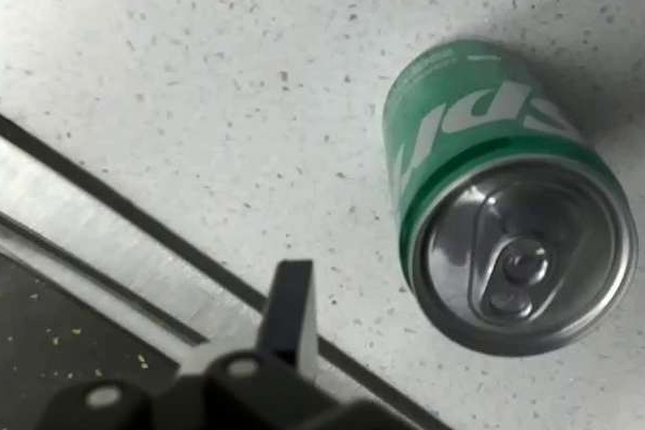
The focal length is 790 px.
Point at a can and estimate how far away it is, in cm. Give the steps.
Pixel: (517, 240)
Endpoints: (403, 271), (580, 133)
Size in pixels = sqrt((580 - 403)^2 + (271 - 133)^2) = 224 px
Real size: about 5.4 cm
Depth = focal length * real size / size in pixels = 790 * 5.4 / 224 = 19.0 cm
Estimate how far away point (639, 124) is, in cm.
28.5
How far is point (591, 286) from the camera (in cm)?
19.7
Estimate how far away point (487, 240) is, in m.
0.189
